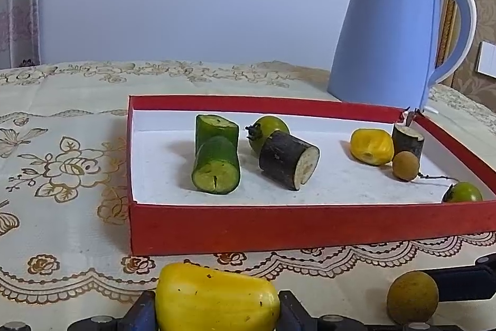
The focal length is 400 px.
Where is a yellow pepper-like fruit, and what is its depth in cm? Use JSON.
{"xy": [209, 312], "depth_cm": 13.6}
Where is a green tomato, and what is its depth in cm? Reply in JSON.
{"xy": [265, 126], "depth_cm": 31.6}
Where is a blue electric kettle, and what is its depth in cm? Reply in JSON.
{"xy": [385, 52], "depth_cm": 47.9}
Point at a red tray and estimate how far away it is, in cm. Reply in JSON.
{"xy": [171, 219], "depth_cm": 20.6}
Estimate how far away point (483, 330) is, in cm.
18.4
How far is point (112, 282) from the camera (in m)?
0.20
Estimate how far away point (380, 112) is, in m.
0.41
